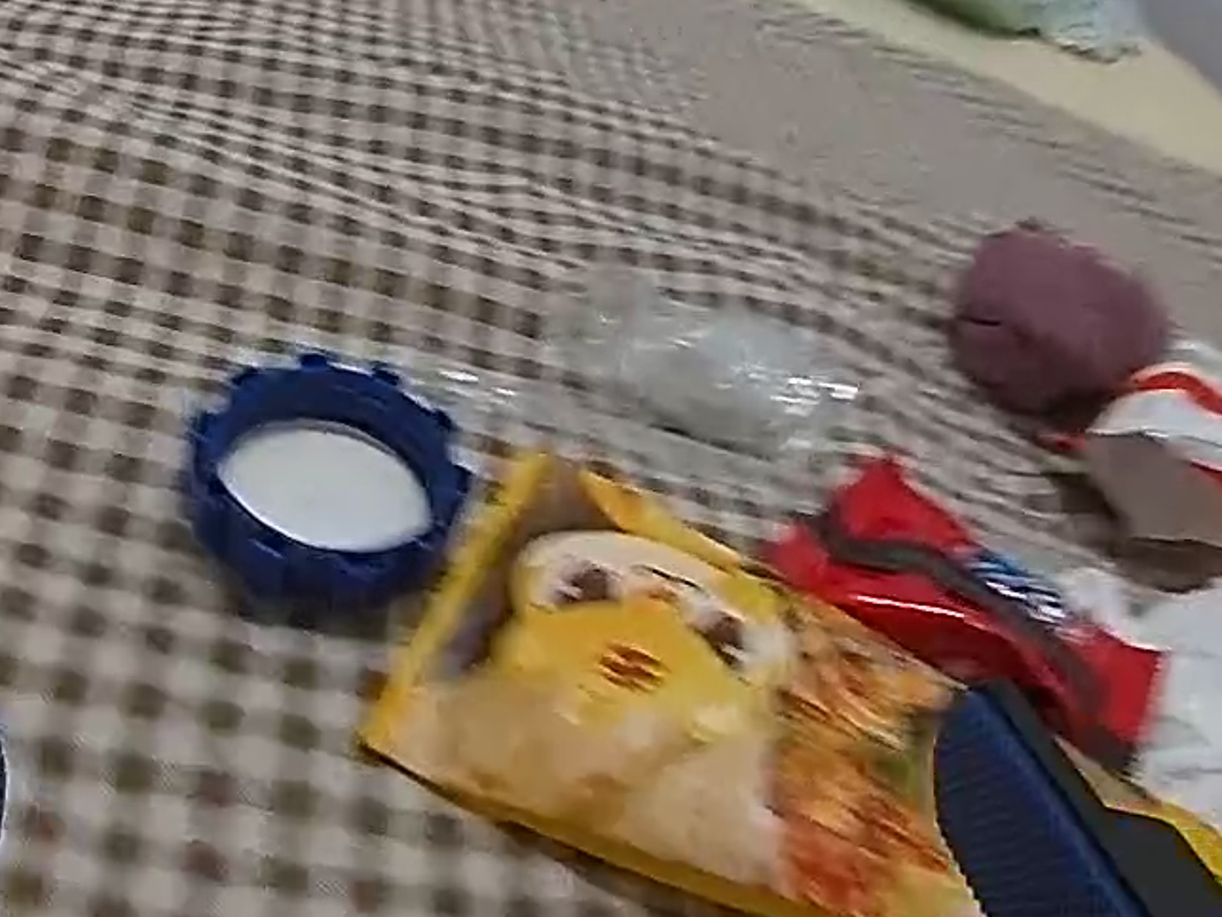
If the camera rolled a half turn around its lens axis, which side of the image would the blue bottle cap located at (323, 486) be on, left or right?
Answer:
right
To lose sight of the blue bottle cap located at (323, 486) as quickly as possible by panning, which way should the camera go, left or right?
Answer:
right
